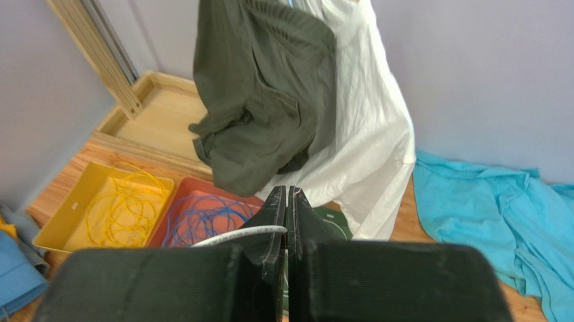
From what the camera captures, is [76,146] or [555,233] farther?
[76,146]

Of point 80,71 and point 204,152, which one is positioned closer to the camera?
point 204,152

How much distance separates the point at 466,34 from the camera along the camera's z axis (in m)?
0.459

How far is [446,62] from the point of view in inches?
19.96

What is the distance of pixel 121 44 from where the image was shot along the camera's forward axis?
0.774 metres

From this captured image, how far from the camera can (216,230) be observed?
606 millimetres

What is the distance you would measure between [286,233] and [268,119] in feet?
1.486

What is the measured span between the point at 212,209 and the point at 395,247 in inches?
24.74

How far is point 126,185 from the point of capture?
66.3cm

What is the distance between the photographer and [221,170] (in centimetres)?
52.6

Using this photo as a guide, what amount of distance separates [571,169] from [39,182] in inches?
45.82

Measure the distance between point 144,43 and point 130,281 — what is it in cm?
85.2

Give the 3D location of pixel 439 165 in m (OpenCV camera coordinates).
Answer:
(0.350, 0.011, 0.677)

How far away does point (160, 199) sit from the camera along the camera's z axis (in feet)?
2.117

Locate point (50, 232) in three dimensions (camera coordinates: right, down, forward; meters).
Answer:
(-0.448, 0.136, 0.555)

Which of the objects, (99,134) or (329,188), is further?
(99,134)

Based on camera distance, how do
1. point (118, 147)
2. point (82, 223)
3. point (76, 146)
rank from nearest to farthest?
point (82, 223), point (118, 147), point (76, 146)

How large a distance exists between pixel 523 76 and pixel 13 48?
933mm

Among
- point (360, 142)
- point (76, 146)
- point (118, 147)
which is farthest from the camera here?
point (76, 146)

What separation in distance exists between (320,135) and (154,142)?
0.507 m

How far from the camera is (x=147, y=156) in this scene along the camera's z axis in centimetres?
66.4

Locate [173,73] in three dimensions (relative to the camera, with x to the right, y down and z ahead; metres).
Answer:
(-0.311, -0.240, 0.806)

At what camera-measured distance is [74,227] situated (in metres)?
0.605
